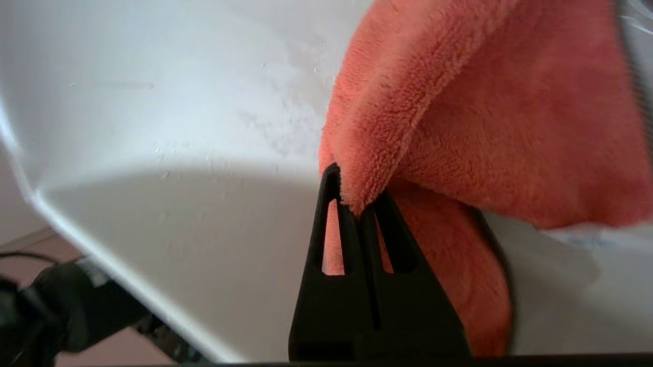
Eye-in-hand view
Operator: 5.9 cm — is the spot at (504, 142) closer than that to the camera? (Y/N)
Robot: N
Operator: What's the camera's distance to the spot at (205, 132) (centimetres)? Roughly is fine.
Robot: around 25 cm
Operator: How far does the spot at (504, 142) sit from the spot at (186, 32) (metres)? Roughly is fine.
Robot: around 0.21 m
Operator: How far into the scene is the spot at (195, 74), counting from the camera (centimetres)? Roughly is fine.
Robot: around 24 cm
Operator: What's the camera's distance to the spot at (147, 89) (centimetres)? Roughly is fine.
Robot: around 25 cm
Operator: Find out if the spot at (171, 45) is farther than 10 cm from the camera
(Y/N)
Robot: Y
